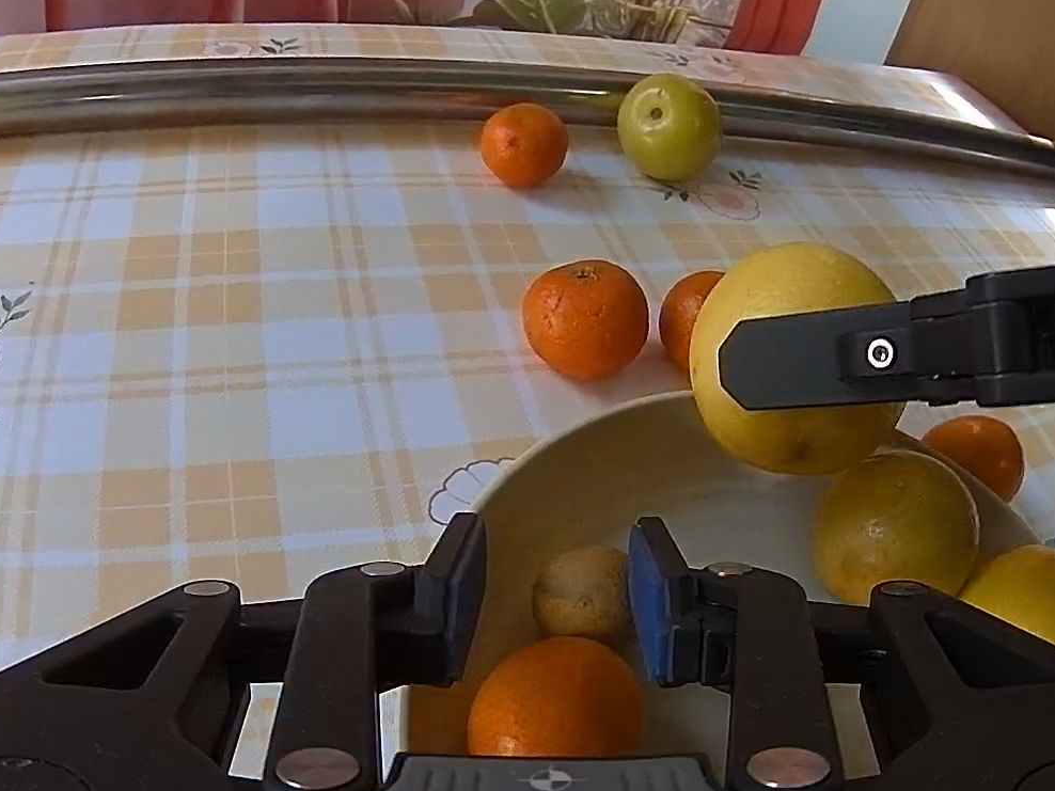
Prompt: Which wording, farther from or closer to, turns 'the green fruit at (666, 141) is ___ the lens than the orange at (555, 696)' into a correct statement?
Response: Farther from

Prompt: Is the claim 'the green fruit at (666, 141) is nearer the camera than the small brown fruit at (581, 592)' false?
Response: Yes

